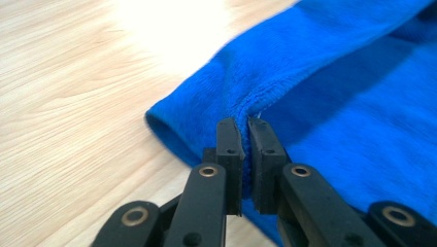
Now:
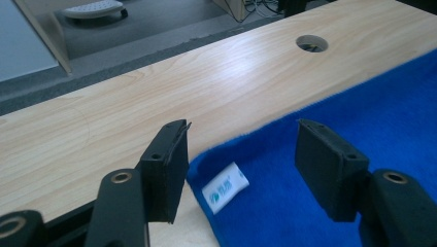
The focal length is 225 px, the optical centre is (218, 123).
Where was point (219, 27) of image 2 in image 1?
out of view
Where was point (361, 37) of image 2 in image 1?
out of view
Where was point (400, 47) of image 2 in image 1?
out of view
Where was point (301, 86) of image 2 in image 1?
out of view
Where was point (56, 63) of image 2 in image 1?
out of view
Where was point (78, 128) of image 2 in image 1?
out of view
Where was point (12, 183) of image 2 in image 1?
out of view
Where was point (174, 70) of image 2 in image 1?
out of view
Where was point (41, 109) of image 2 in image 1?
out of view
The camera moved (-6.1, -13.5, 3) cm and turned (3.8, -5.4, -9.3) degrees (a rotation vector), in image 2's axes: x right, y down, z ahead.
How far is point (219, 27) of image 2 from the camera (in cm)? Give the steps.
In image 1: out of view, so can't triangulate
Depth by eye ≈ 149.7 cm
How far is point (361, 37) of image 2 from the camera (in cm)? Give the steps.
In image 1: out of view, so can't triangulate
Depth by eye ≈ 35.7 cm
